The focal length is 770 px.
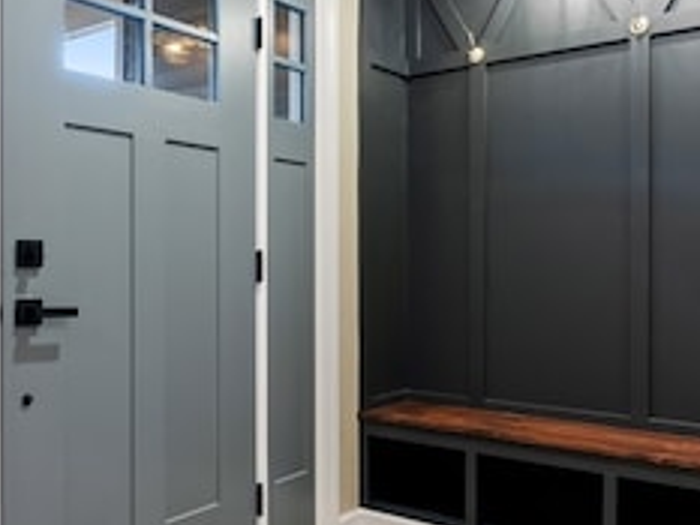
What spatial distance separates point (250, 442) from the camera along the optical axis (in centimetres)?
262

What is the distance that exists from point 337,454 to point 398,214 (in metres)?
1.04

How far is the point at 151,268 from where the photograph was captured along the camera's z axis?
89.2 inches

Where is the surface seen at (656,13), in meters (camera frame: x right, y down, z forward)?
(1.07, -0.88, 2.85)

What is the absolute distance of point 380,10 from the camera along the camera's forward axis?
10.7ft

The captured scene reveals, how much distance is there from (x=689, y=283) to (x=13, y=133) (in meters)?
2.24

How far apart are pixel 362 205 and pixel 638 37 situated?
1.17m

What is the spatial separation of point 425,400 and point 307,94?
1.37 m

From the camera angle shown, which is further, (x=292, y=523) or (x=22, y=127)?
(x=292, y=523)

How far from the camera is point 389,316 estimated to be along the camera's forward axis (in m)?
3.28

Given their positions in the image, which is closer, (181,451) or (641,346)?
(181,451)

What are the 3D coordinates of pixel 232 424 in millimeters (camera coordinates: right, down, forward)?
(-402, 544, 2552)

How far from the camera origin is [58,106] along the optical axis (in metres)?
1.99

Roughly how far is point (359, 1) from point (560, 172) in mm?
1048

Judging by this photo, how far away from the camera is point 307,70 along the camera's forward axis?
2.92 meters

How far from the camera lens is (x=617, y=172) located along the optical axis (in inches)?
115

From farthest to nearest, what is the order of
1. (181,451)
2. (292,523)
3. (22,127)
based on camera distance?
(292,523) → (181,451) → (22,127)

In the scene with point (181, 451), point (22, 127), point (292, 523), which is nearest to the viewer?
point (22, 127)

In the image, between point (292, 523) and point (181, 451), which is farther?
point (292, 523)

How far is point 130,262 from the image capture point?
2200mm

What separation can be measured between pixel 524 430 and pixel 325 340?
31.0 inches

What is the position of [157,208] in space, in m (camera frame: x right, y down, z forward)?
(-0.58, -0.16, 2.28)

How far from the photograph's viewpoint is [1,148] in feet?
6.07
